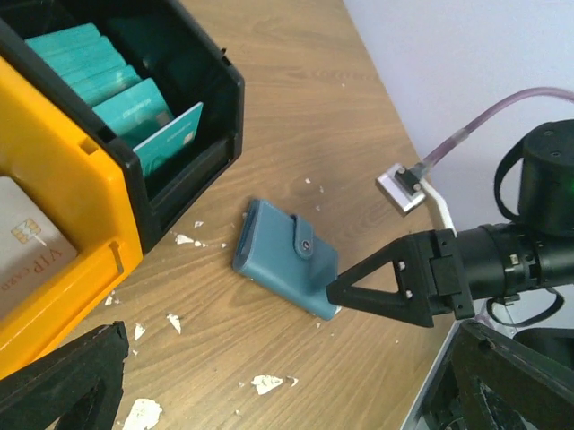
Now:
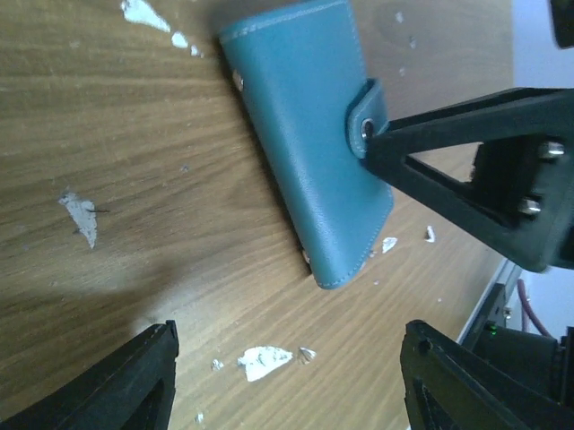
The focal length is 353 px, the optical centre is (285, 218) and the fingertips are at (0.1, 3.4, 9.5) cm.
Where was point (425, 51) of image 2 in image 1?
[332, 189]
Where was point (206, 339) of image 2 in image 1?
[233, 370]
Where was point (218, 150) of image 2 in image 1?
[221, 283]
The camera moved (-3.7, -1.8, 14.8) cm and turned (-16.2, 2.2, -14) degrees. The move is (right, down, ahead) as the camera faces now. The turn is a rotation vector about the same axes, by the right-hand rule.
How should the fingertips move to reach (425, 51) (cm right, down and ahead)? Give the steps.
In image 1: (332, 189)
Lens distortion: small
Corrected for the turn = (332, 189) rotated by (16.2, -2.2, 14) degrees = (339, 96)
Disparity in x = 339 − 425 = -86 px
Pixels from centre = 339 − 285 = 54 px
Depth = (focal length × move right − pixels from centre × move ahead) / disparity = (353 × (-3.7) − 54 × 14.8) / (-86) = (-1306.1 − 799.2) / (-86) = -2105.3 / (-86) = 24.5 cm
Right of the camera ≈ 9.8 cm
Down from the camera ≈ -11.8 cm
From the fingertips = (right, down, depth) − fingertips = (9.8, -11.8, 24.5) − (0.1, 3.4, 9.5) = (9.7, -15.2, 15.0) cm
Between the fingers? no
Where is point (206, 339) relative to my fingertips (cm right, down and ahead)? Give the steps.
In image 1: (233, 370)
Lens distortion: small
Corrected for the turn = (233, 370) rotated by (16.2, -2.2, 14) degrees = (202, 246)
Disparity in y = 246 − 339 = -93 px
Pixels from centre = 246 − 218 = 28 px
Depth = (focal length × move down − pixels from centre × move ahead) / disparity = (353 × (-1.8) − 28 × 14.8) / (-93) = (-635.4 − 414.4) / (-93) = -1049.8 / (-93) = 11.3 cm
Right of the camera = (x − centre x) × depth / focal length = (206 − 285) × 11.3 / 353 = -2.5 cm
Down from the camera = (y − centre y) × depth / focal length = (339 − 218) × 11.3 / 353 = 3.9 cm
From the fingertips = (right, down, depth) − fingertips = (-2.5, 3.9, 11.3) − (0.1, 3.4, 9.5) = (-2.6, 0.5, 1.8) cm
Between the fingers? maybe
